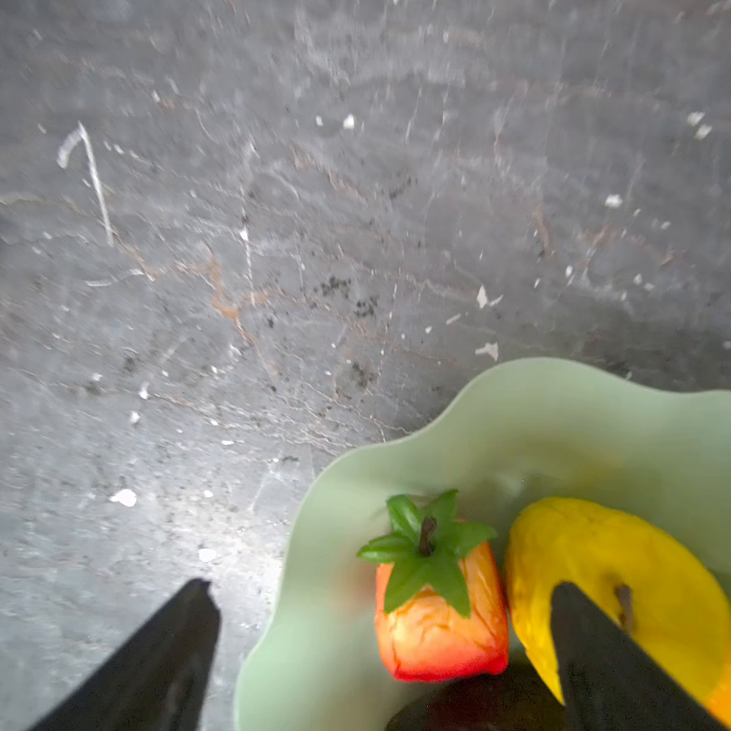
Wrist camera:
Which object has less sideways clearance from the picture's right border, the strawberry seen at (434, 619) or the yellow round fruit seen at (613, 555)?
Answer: The yellow round fruit.
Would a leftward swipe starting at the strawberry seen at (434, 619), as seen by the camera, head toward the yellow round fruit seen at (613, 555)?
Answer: No.
